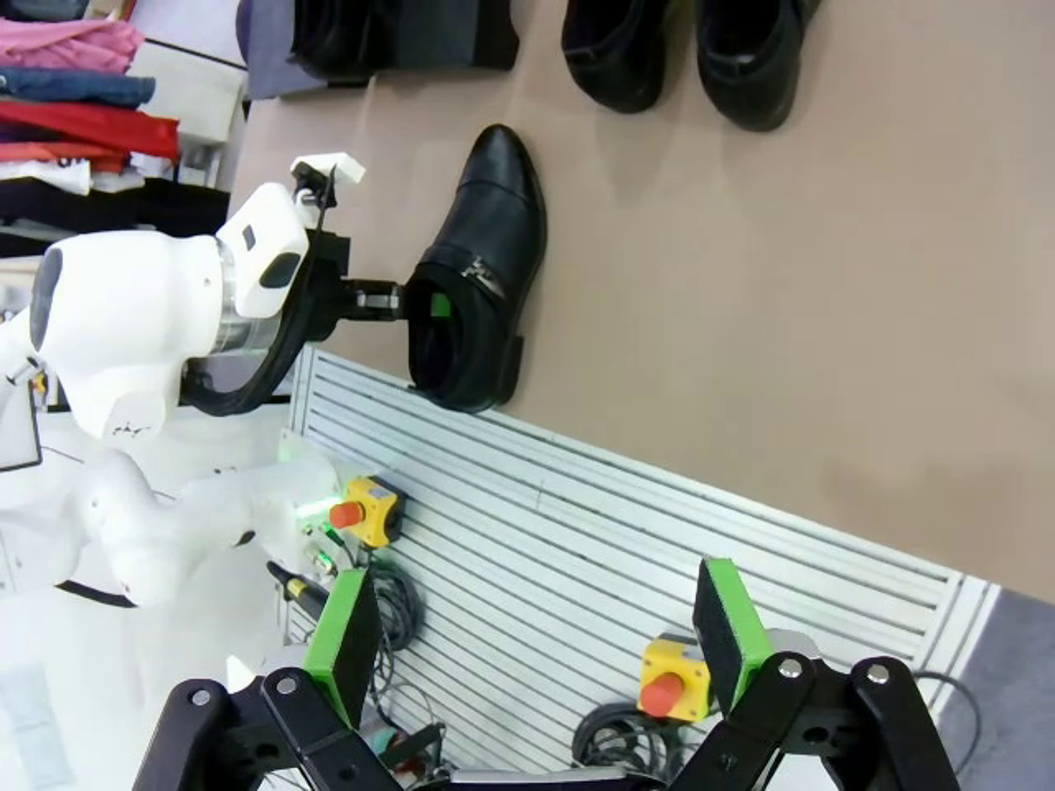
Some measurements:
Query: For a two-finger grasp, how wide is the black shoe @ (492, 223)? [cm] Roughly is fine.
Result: approx. 10 centimeters
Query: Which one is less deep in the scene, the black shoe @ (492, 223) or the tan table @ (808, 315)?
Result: the tan table
